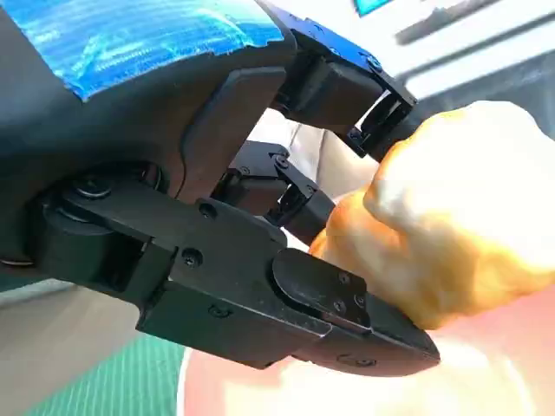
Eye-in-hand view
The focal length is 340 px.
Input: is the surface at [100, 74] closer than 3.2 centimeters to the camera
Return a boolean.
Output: False
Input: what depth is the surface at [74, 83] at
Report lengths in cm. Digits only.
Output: 4.9
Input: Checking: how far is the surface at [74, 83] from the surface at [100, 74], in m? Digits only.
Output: 0.004
